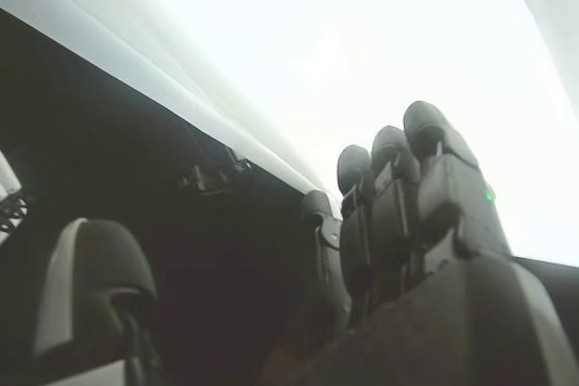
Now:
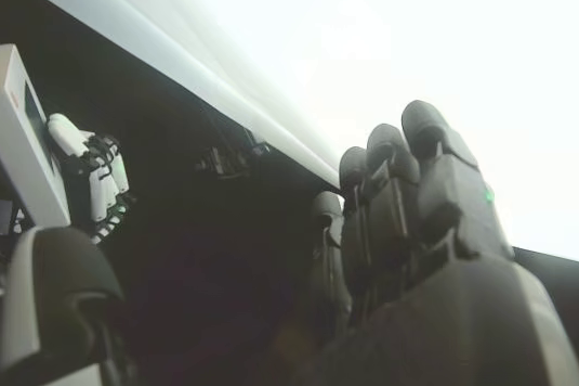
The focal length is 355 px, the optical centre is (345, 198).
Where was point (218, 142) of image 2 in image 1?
[199, 160]
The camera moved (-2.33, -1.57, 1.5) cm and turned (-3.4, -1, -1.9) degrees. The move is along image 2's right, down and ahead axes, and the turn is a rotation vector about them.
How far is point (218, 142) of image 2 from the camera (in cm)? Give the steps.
Match in image 1: (199, 160)
Lens distortion: small
Without the rotation = (199, 160) rotated by (3.4, 1, 1.9) degrees = (207, 134)
Parallax in x = 207 - 218 = -11 px
Pixels from centre = 207 - 345 = -138 px
Depth = (focal length × move right - pixels from centre × move ahead) / parallax = (355 × (-2.33) - (-138) × 1.5) / (-11) = (-827.15 - (-207)) / (-11) = -620.15 / (-11) = 56.4 cm
